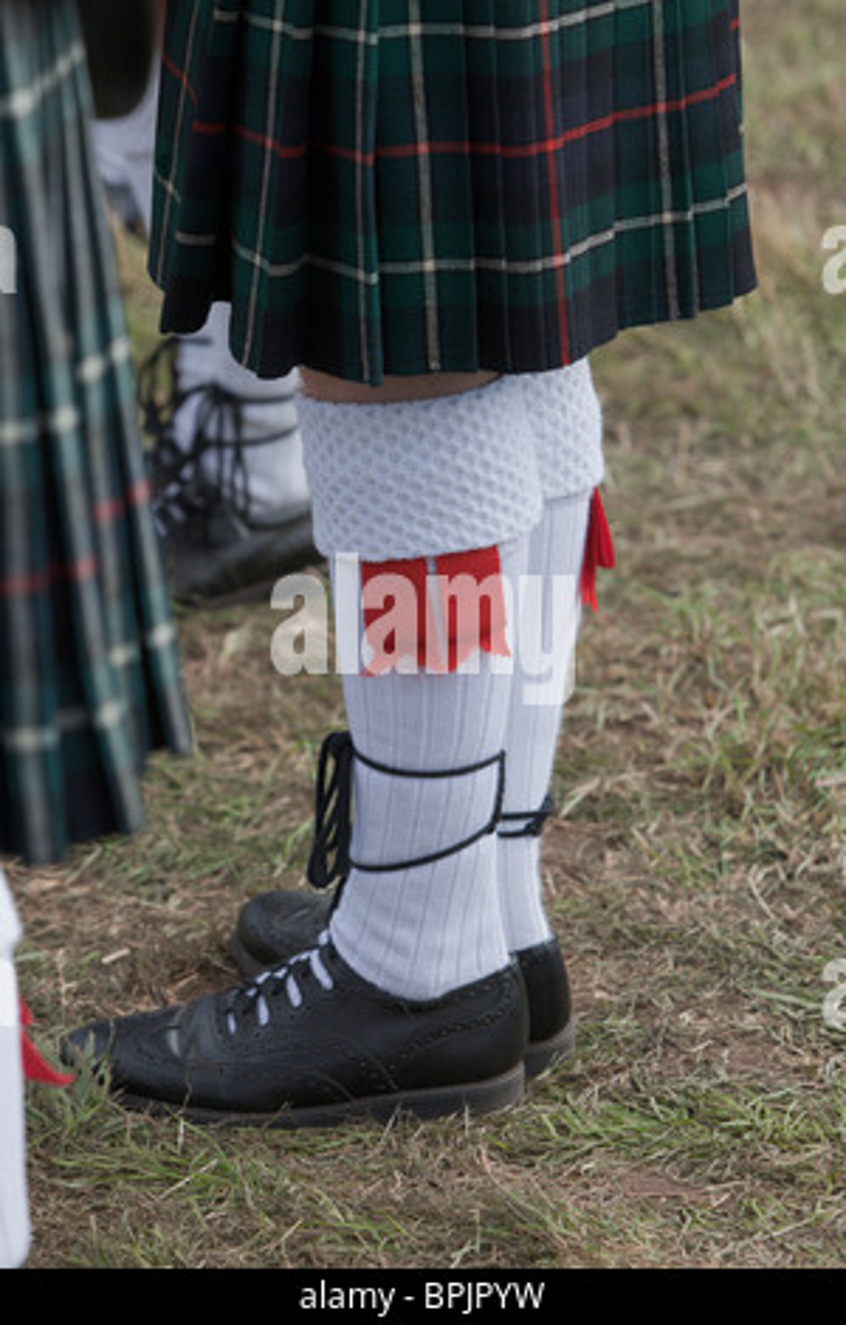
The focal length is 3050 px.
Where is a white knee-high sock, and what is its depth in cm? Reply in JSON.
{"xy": [424, 709], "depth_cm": 184.8}
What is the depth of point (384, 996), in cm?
195.2
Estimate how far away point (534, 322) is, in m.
1.728
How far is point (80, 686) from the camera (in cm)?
163.2
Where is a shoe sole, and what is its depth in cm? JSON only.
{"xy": [356, 1109], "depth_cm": 197.0}
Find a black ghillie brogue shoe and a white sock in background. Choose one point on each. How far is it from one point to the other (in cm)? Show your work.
Black ghillie brogue shoe: at (317, 1050), depth ≈ 196.3 cm
White sock in background: at (537, 709), depth ≈ 195.3 cm
Offset across the image ≈ 26.1 cm
Depth offset = 196.3 - 195.3 = 1.0 cm
Total distance = √(offset across the image² + depth offset²) = √(26.1² + 1.0²) = 26.1 cm
